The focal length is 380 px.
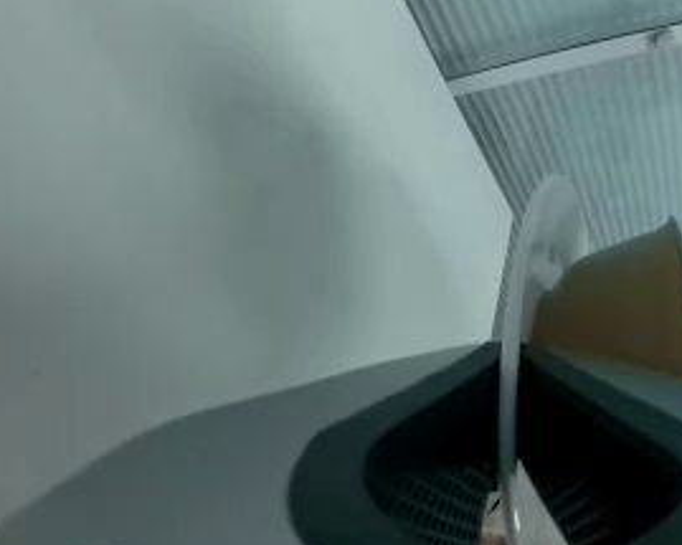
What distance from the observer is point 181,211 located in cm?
25.8

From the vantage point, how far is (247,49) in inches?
10.89

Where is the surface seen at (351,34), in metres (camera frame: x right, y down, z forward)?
(-0.006, -0.235, 0.351)

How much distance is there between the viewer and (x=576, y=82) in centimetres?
45.4

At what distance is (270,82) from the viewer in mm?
294

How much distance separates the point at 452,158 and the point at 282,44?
0.293m

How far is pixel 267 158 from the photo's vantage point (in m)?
0.300

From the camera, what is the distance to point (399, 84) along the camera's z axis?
0.413m

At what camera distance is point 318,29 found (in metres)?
0.323

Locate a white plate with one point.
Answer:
(526, 287)

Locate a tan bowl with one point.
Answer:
(624, 302)

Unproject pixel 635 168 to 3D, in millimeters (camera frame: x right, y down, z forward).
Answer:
(514, -169, 527)

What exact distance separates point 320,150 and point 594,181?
55.3cm

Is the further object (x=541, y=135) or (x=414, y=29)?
(x=541, y=135)

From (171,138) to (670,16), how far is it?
59.0 cm

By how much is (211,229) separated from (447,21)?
0.464 m

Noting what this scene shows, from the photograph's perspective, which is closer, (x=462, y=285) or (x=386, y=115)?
(x=386, y=115)

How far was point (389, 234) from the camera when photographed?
0.406m

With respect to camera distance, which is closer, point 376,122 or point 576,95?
point 376,122
